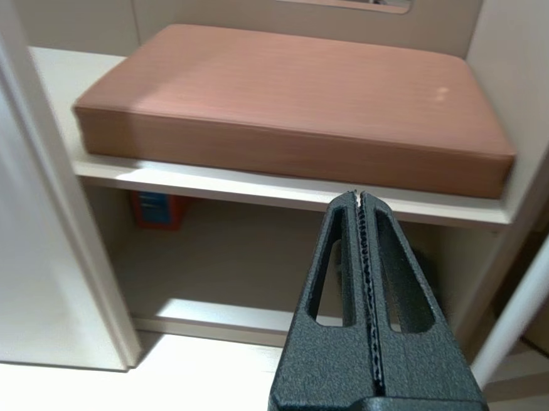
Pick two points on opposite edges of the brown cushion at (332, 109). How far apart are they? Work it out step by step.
Actual size ≈ 66.8 cm
Endpoints: (95, 83), (501, 129)
Size in the image = √((501 − 95)² + (129 − 83)²) = 409 px
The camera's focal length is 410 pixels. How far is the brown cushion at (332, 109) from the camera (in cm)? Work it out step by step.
Depth = focal length × actual size ÷ size in the image = 410 × 66.8 ÷ 409 = 67.0 cm
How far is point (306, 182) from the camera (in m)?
0.66
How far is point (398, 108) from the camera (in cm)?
67.1
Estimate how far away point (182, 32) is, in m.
0.87
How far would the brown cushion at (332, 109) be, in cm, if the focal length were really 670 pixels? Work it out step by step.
Depth = focal length × actual size ÷ size in the image = 670 × 66.8 ÷ 409 = 109.4 cm
